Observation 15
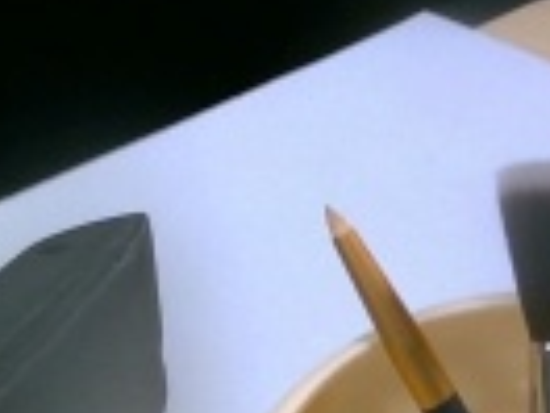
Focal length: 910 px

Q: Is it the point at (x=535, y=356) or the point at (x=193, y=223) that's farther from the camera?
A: the point at (x=193, y=223)
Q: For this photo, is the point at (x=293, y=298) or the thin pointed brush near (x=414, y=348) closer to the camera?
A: the thin pointed brush near (x=414, y=348)
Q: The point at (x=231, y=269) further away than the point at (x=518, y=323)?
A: yep
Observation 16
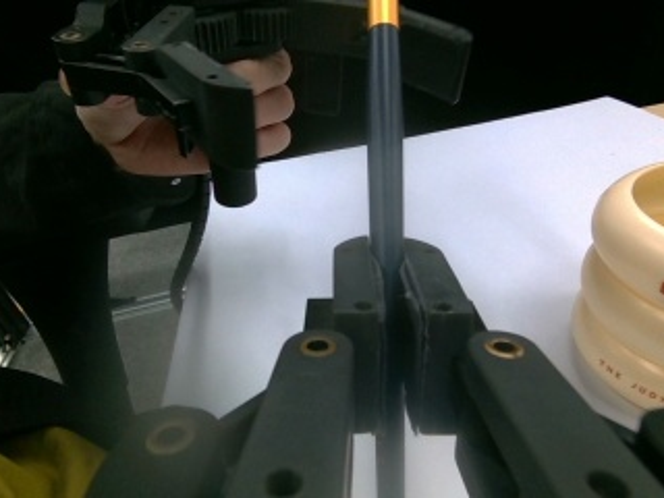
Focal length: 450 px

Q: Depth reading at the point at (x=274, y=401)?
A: 5.8 cm
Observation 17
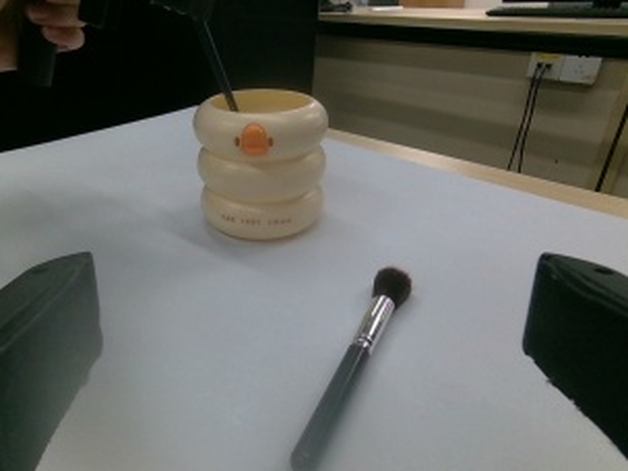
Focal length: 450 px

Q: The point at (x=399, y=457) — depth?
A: 19.5 cm
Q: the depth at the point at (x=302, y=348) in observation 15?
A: 31.9 cm
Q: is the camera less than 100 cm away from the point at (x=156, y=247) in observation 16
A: nope
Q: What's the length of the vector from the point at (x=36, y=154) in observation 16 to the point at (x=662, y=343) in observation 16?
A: 35.9 cm
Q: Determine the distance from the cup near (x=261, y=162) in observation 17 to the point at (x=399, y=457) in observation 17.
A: 20.4 cm
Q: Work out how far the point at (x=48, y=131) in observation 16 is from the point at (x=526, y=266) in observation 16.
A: 32.8 cm
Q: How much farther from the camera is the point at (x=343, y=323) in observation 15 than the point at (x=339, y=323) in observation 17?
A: 5.3 cm
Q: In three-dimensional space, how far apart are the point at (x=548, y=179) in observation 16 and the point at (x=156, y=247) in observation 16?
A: 155.0 cm
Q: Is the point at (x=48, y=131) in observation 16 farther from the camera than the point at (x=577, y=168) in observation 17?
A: nope
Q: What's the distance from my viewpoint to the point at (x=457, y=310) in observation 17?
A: 28.4 cm
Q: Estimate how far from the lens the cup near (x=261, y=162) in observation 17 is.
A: 31.5 cm
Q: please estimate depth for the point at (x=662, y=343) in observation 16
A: 18.9 cm
